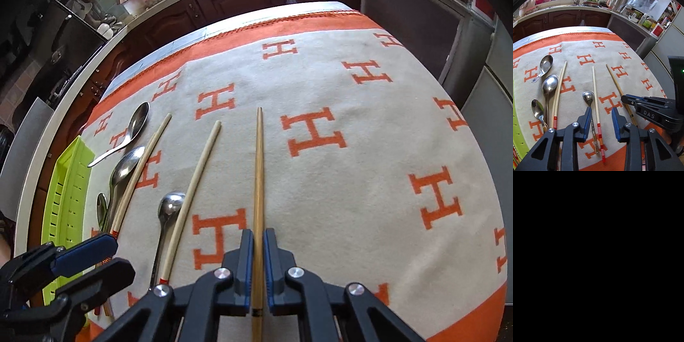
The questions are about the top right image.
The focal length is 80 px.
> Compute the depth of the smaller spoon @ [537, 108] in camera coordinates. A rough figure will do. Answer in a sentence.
From the viewpoint of this photo, the smaller spoon @ [537, 108] is 126 mm away.
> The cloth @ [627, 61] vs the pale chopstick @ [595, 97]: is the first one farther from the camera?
Yes
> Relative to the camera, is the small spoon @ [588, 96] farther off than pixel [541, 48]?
No
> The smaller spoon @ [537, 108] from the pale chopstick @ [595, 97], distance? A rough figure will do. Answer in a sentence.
The smaller spoon @ [537, 108] and the pale chopstick @ [595, 97] are 134 mm apart.
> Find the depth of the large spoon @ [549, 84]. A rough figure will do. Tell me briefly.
The large spoon @ [549, 84] sits 158 mm from the camera.
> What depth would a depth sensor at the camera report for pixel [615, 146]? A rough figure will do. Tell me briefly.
The z-distance from the camera to pixel [615, 146] is 134 mm.
